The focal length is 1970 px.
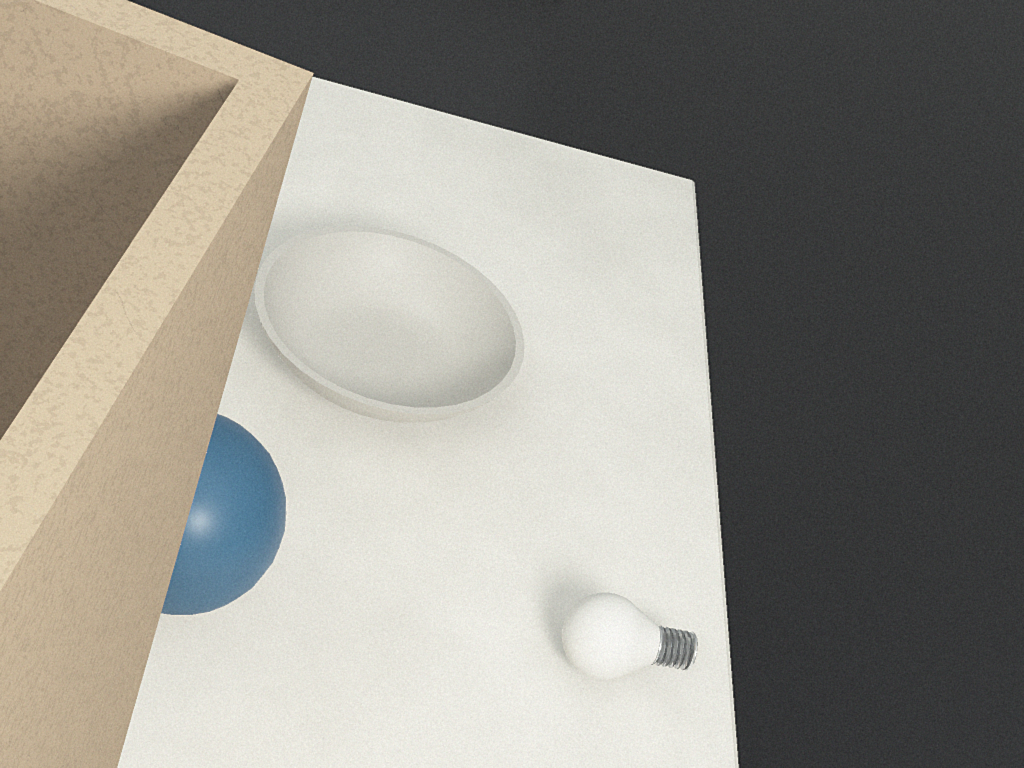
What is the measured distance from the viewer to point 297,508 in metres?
0.595

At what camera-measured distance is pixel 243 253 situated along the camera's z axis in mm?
368

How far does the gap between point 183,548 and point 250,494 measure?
23mm

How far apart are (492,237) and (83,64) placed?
36.8cm

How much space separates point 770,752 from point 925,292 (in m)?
0.719

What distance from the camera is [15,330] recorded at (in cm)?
40.9

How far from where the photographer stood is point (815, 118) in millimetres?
2323

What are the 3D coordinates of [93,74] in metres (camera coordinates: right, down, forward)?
(-0.078, -0.057, 0.366)

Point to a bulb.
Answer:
[621, 638]

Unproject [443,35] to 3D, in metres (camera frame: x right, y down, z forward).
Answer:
(-0.077, -0.390, 2.209)

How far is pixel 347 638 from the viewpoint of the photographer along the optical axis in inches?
22.20

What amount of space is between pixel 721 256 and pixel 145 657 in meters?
1.624

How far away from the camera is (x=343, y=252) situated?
0.667m

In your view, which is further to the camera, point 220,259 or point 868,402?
point 868,402

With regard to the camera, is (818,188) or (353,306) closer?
(353,306)

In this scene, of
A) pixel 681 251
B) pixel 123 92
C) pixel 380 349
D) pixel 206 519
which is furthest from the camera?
pixel 681 251

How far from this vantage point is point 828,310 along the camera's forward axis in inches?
80.38

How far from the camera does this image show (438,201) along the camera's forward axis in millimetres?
732
